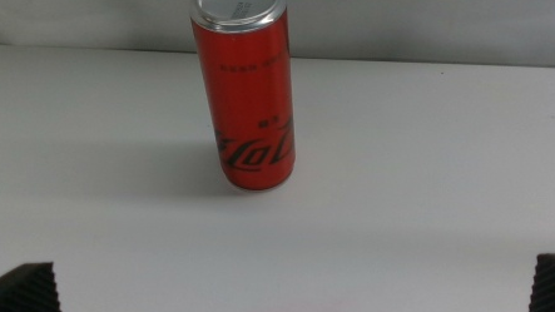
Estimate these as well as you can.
- Distance (the surface at (83,159), the surface at (471,93)): 328mm.
- Distance (the surface at (479,44), the surface at (496,162)): 147mm.
- Distance (the surface at (383,125), the surface at (241,88)): 160mm.
- the surface at (64,168) z-depth: 449mm.
- the surface at (496,162) range from camera: 430mm.
- range offset the surface at (383,125) behind the surface at (241,88): 116mm.
- the surface at (83,159) distance from lens: 455mm.
- the surface at (479,44) depth from viewpoint: 527mm.
